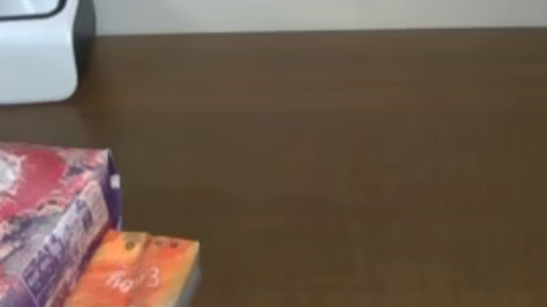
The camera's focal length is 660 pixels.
Depth comparison between point 332,224 and point 41,137: which is farther?
a) point 332,224 b) point 41,137
-> b)
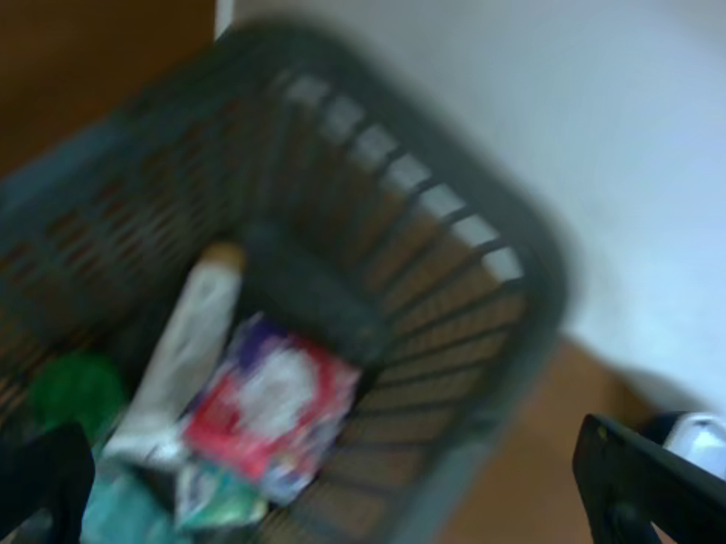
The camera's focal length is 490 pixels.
Depth comparison between point 484,416 and point 271,299: which is farther?
a) point 484,416 b) point 271,299
-> b)
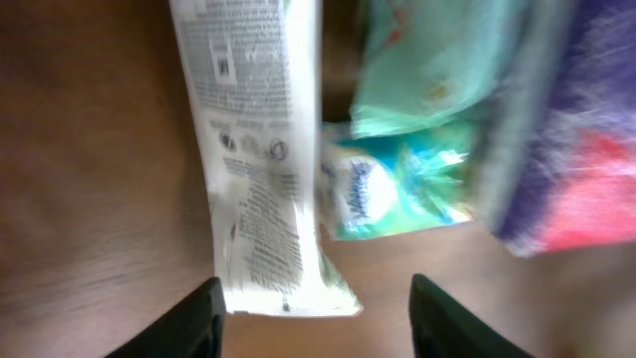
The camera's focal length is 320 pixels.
Depth comparison between point 69,134 and point 614,334: which is farther?
a) point 614,334 b) point 69,134
-> a)
